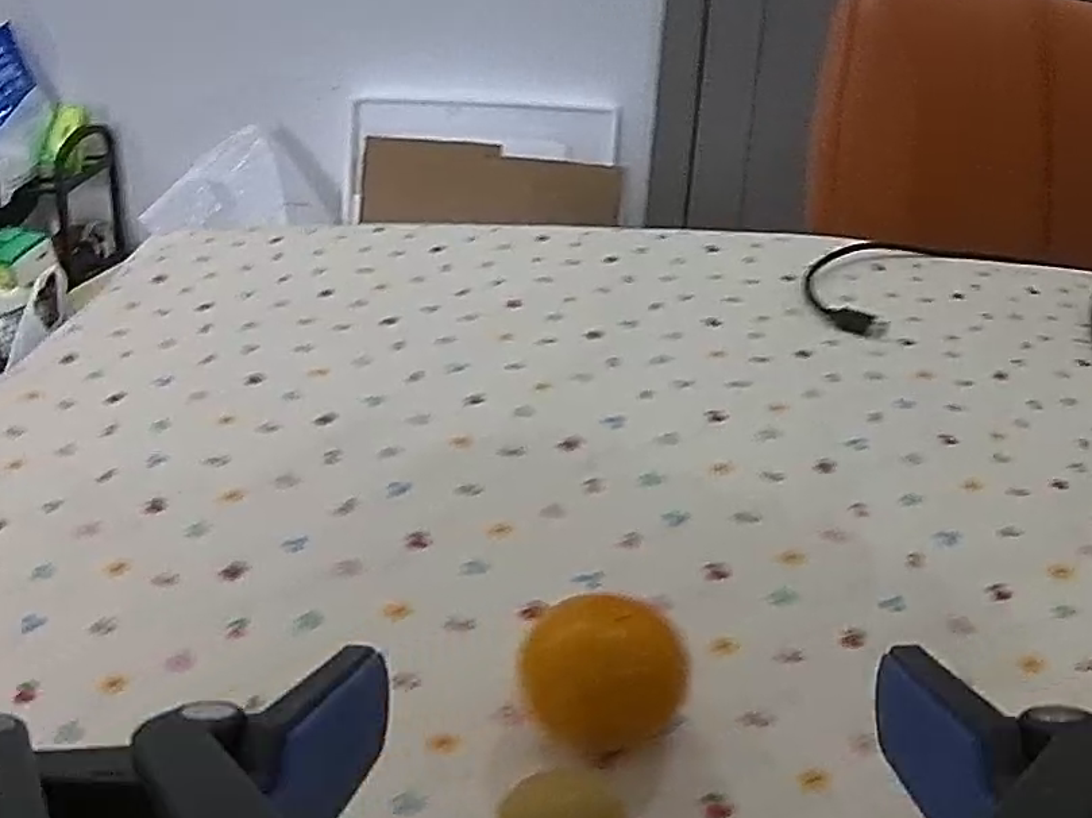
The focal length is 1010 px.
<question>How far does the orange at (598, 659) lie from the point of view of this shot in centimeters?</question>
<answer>22.0</answer>
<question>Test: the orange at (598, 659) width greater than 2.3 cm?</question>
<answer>yes</answer>
